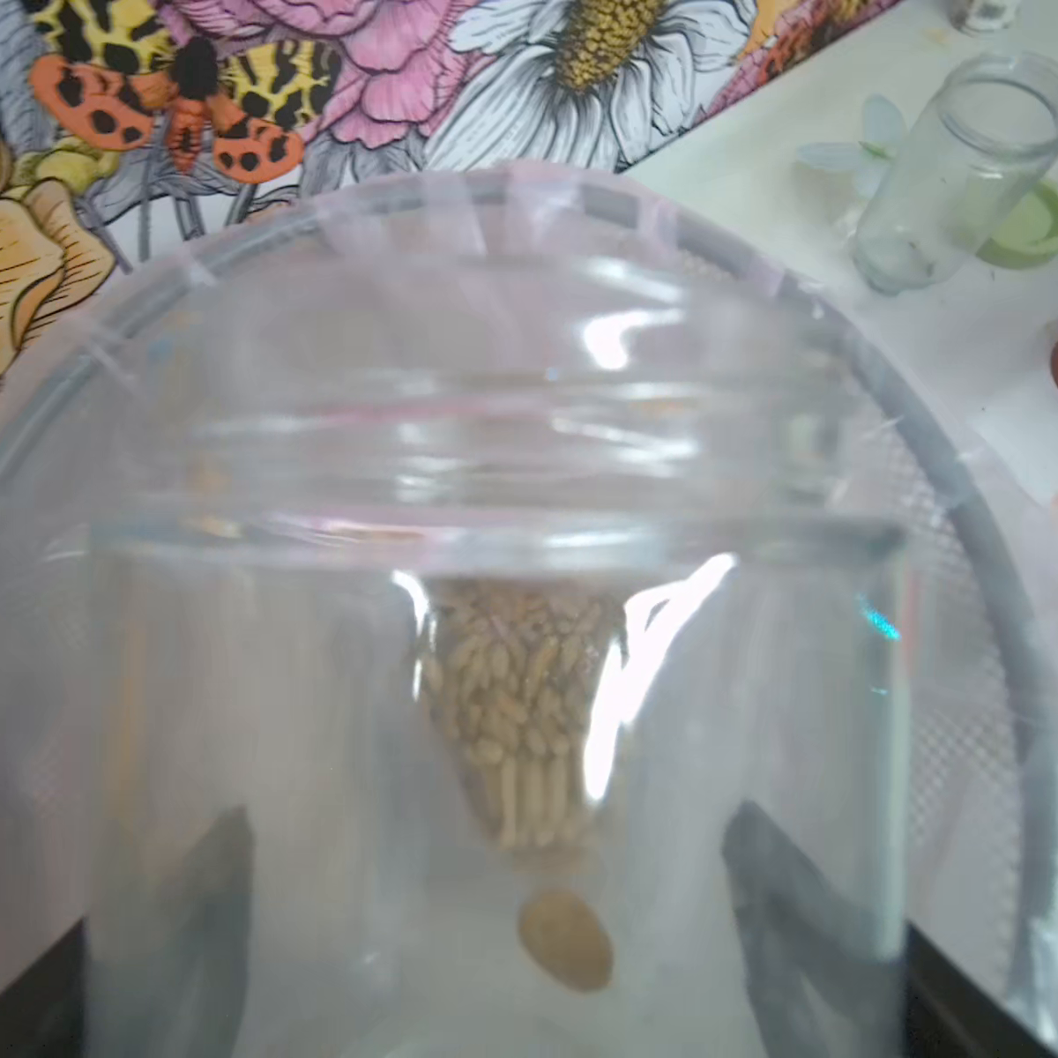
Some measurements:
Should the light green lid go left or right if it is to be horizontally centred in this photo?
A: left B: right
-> A: left
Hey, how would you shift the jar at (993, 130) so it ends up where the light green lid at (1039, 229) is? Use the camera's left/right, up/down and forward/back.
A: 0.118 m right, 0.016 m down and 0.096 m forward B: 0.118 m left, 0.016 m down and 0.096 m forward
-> A: 0.118 m right, 0.016 m down and 0.096 m forward
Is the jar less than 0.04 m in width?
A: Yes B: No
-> B: No
